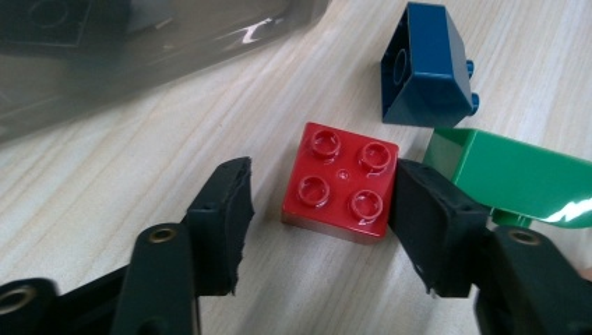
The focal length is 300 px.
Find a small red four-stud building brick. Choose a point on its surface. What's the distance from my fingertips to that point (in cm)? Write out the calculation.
Where the fingertips would meet: at (321, 187), depth ≈ 11.4 cm
Small red four-stud building brick: at (342, 183), depth ≈ 8.6 cm
Ahead = object depth - fingertip depth = 8.6 - 11.4 = -2.8 cm
Right of the fingertips ≈ 0.4 cm
Down from the fingertips ≈ -0.3 cm
Straight-line distance = √(ahead² + right² + down²) = √((-2.8)² + 0.4² + (-0.3)²) = 2.8 cm
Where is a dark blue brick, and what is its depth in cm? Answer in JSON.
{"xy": [422, 66], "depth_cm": 9.7}
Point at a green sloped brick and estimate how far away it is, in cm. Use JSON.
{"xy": [510, 179], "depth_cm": 8.4}
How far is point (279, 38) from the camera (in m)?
0.135
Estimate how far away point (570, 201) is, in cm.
8.3
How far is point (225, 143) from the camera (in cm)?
11.9
